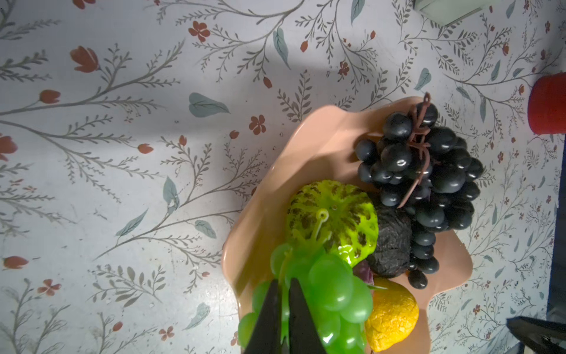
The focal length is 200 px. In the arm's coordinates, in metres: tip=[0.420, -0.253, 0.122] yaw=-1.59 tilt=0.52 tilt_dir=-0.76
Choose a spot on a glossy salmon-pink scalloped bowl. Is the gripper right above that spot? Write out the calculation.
Glossy salmon-pink scalloped bowl: at (317, 156)
Where the gripper would land: (282, 289)
Offset right in the picture ≈ 0.047 m
Offset up in the picture ≈ 0.059 m
Picture right, in the arm's axes = (cos(yaw), sin(yaw)) = (cos(-1.59), sin(-1.59)) = (-0.019, -1.000)
Picture up, in the arm's axes = (-sin(yaw), cos(yaw)) = (1.000, -0.019)
Move = offset right × picture right + offset up × picture up = 0.047 × (-0.019, -1.000) + 0.059 × (1.000, -0.019) = (0.058, -0.048) m
Goal = tip + move = (0.420, -0.253) + (0.058, -0.048) = (0.478, -0.301) m
Distance to move = √(0.058² + (-0.048)²) = 0.075 m
Lined up (within 0.02 m)? 0.075 ≥ 0.02, so no
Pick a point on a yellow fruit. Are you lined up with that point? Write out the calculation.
Yellow fruit: at (392, 321)
Where the gripper would land: (282, 289)
Offset right in the picture ≈ 0.114 m
Offset up in the picture ≈ -0.076 m
Picture right, in the arm's axes = (cos(yaw), sin(yaw)) = (cos(-1.59), sin(-1.59)) = (-0.019, -1.000)
Picture up, in the arm's axes = (-sin(yaw), cos(yaw)) = (1.000, -0.019)
Move = offset right × picture right + offset up × picture up = 0.114 × (-0.019, -1.000) + (-0.076) × (1.000, -0.019) = (-0.078, -0.113) m
Goal = tip + move = (0.420, -0.253) + (-0.078, -0.113) = (0.342, -0.366) m
Distance to move = √((-0.078)² + (-0.113)²) = 0.137 m
Lined up (within 0.02 m)? 0.137 ≥ 0.02, so no
